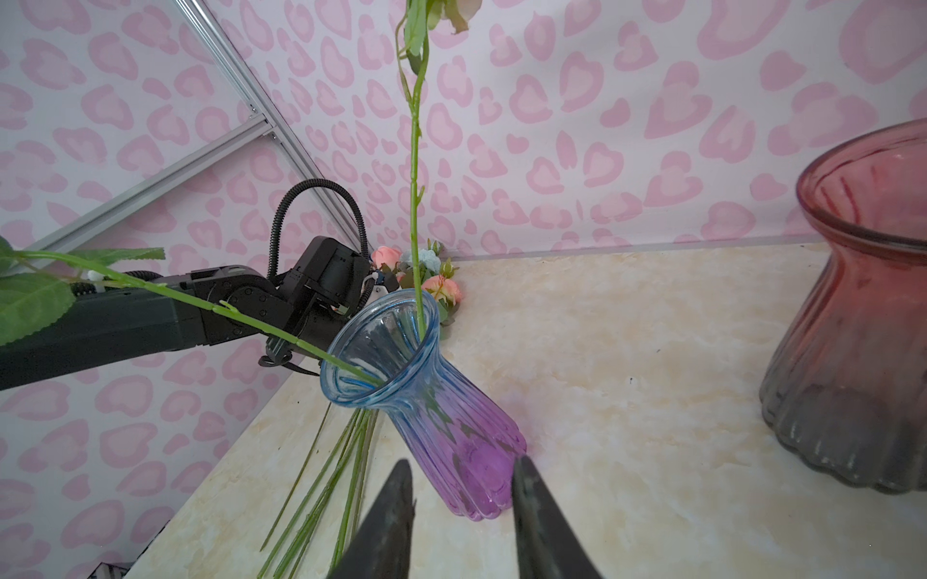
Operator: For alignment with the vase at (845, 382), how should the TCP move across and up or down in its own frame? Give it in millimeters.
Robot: right 240, down 50
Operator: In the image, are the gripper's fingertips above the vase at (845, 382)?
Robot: no
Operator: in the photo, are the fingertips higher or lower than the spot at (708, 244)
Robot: lower
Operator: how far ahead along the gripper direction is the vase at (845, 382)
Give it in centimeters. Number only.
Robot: 9
